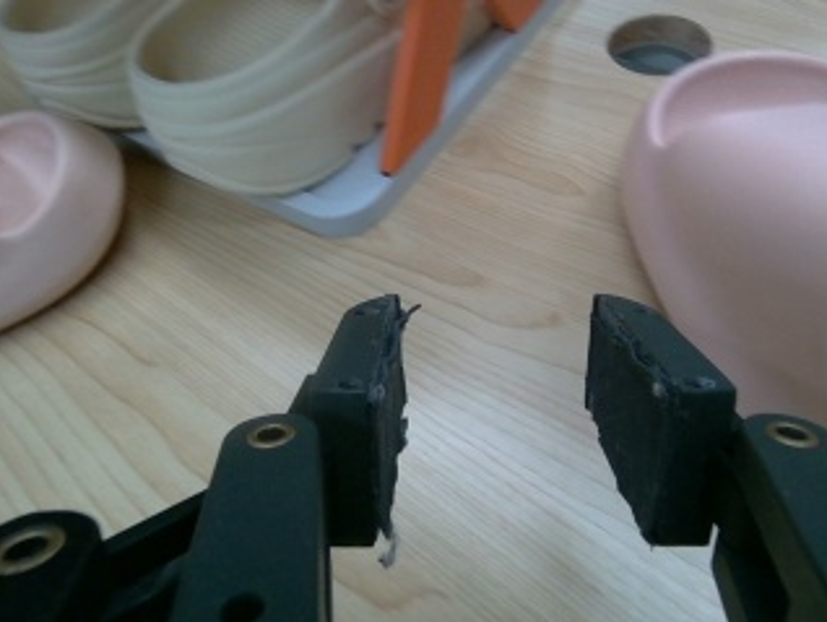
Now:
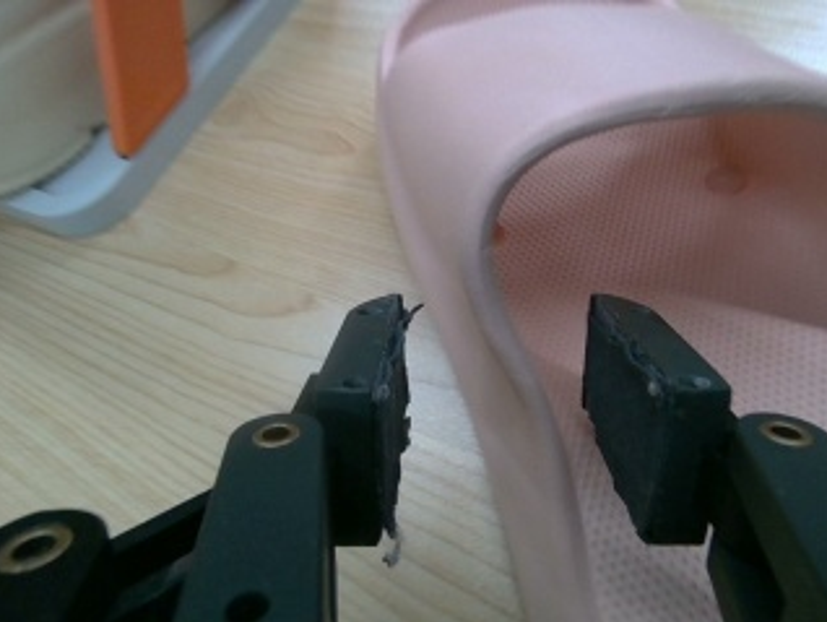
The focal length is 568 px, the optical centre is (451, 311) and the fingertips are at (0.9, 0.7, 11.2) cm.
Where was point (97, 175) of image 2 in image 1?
[359, 187]
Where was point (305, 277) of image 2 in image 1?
[549, 297]
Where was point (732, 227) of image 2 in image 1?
out of view
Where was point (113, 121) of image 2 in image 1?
[387, 143]
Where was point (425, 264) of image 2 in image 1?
[693, 305]
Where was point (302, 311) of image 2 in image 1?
[549, 326]
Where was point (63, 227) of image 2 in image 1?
[327, 228]
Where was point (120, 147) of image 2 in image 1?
[387, 166]
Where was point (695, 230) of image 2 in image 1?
out of view
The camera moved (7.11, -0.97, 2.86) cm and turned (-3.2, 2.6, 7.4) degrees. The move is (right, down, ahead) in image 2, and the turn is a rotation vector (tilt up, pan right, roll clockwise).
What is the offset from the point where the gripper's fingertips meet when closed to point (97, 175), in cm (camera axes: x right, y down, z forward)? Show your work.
In image 1: (359, 187)
Lens distortion: small
Without the rotation = (359, 187) rotated by (3.2, -2.6, -7.4) degrees = (313, 167)
Shift in x = 313 - 97 = 216 px
Pixels from centre = 313 - 451 = -138 px
Depth = (focal length · move right - pixels from centre · move ahead) / shift = (568 · 7.11 - (-138) · 2.86) / 216 = (4038.48 - (-394.68)) / 216 = 4433.16 / 216 = 20.5 cm
Right of the camera ≈ -12.9 cm
Down from the camera ≈ -5.0 cm
From the fingertips = (right, down, depth) - fingertips = (-12.9, -5.0, 20.5) - (0.9, 0.7, 11.2) = (-13.8, -5.7, 9.3) cm
Would closing now pinch that exact spot? no
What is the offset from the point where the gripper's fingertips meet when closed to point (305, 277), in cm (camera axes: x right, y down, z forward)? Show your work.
In image 1: (549, 297)
Lens distortion: small
Without the rotation = (549, 297) rotated by (3.2, -2.6, -7.4) degrees = (518, 255)
Shift in x = 518 - 305 = 213 px
Pixels from centre = 518 - 451 = 67 px
Depth = (focal length · move right - pixels from centre · move ahead) / shift = (568 · 7.11 - 67 · 2.86) / 213 = (4038.48 - 191.62) / 213 = 3846.86 / 213 = 18.1 cm
Right of the camera = (x - centre x) · depth / focal length = (305 - 451) · 18.1 / 568 = -4.7 cm
Down from the camera = (y - centre y) · depth / focal length = (277 - 311) · 18.1 / 568 = -1.1 cm
From the fingertips = (right, down, depth) - fingertips = (-4.7, -1.1, 18.1) - (0.9, 0.7, 11.2) = (-5.6, -1.8, 6.9) cm
Would closing now pinch that exact spot? no
